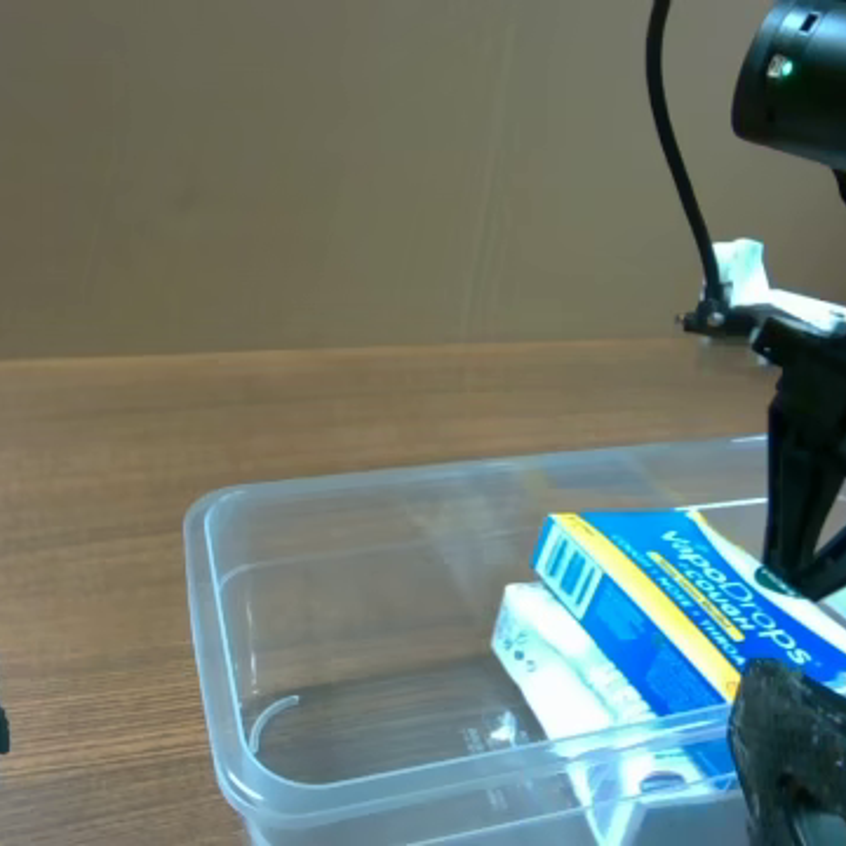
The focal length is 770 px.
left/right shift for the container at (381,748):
Right by 0.4 cm.
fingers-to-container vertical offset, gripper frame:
Down by 17.2 cm.
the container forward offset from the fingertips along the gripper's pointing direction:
14.0 cm.
